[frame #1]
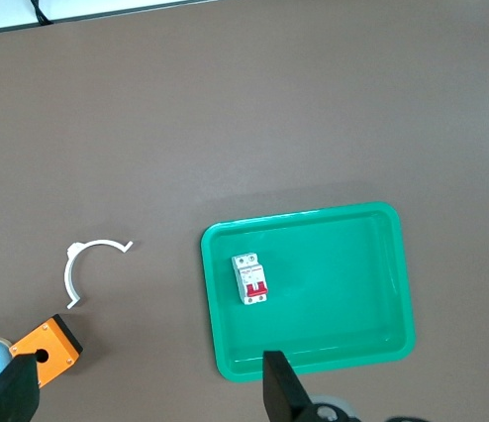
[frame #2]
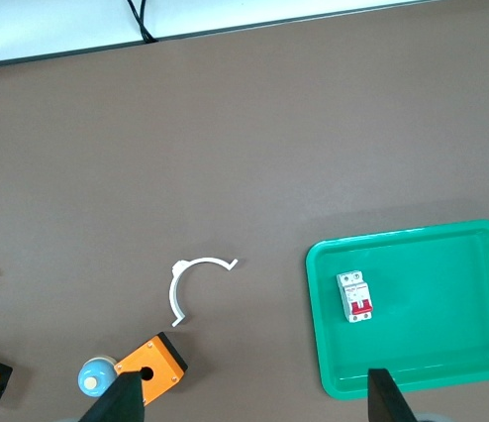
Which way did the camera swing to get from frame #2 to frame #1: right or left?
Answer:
right
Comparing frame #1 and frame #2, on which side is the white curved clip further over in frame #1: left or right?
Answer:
left
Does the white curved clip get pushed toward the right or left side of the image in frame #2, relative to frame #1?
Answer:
right
